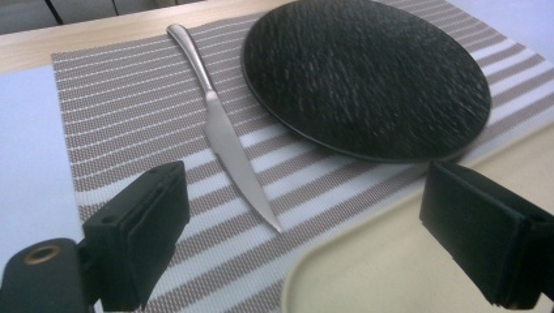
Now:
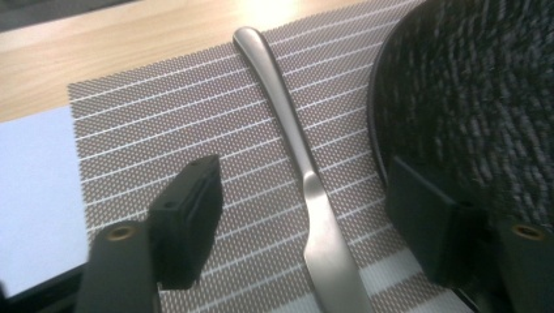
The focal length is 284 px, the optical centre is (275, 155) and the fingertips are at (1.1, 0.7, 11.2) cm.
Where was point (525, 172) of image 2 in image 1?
[338, 86]
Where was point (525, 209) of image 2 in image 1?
[335, 100]
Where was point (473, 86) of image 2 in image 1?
[311, 48]
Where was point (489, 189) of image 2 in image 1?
[315, 93]
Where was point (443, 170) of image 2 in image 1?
[288, 83]
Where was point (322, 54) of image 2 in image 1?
[223, 38]
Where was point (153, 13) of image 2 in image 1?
[113, 25]
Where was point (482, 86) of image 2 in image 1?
[317, 48]
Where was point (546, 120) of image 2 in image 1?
[352, 64]
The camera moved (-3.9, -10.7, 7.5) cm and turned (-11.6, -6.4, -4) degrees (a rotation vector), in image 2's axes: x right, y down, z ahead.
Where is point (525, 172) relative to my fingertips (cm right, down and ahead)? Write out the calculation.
Match in image 1: (338, 86)
Lens distortion: small
Without the rotation = (338, 86) rotated by (11.6, 6.4, 4) degrees = (386, 24)
Disparity in y = 24 − 172 = -148 px
Pixels from centre = 24 − 155 = -131 px
Depth = (focal length × move down − pixels from centre × move ahead) ÷ disparity = (284 × (-10.7) − (-131) × 7.5) ÷ (-148) = (-3038.8 − (-982.5)) ÷ (-148) = -2056.3 ÷ (-148) = 13.9 cm
Right of the camera ≈ 12.4 cm
Down from the camera ≈ 0.8 cm
Offset = (right, down, depth) − fingertips = (12.4, 0.8, 13.9) − (1.1, 0.7, 11.2) = (11.3, 0.1, 2.7) cm
Between the fingers? no
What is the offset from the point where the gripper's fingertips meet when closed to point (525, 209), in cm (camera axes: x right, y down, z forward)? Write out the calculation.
Match in image 1: (335, 100)
Lens distortion: small
Without the rotation = (335, 100) rotated by (11.6, 6.4, 4) degrees = (380, 40)
Disparity in y = 40 − 209 = -169 px
Pixels from centre = 40 − 155 = -115 px
Depth = (focal length × move down − pixels from centre × move ahead) ÷ disparity = (284 × (-10.7) − (-115) × 7.5) ÷ (-169) = (-3038.8 − (-862.5)) ÷ (-169) = -2176.3 ÷ (-169) = 12.9 cm
Right of the camera ≈ 11.5 cm
Down from the camera ≈ 2.5 cm
Offset = (right, down, depth) − fingertips = (11.5, 2.5, 12.9) − (1.1, 0.7, 11.2) = (10.4, 1.8, 1.7) cm
Between the fingers? no
